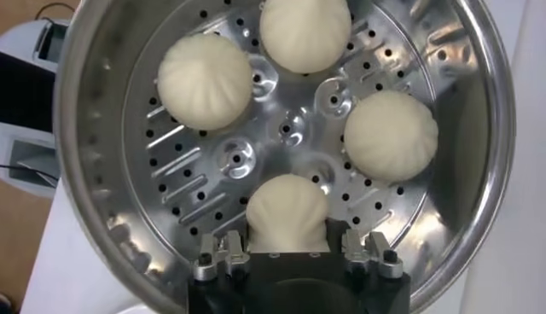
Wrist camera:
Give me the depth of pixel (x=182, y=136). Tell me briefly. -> Depth: 24.6 cm.
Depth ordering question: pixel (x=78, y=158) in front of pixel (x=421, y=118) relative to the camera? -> Yes.
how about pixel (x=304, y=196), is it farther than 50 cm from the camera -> No.
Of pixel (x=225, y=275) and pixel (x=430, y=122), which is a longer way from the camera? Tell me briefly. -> Pixel (x=430, y=122).
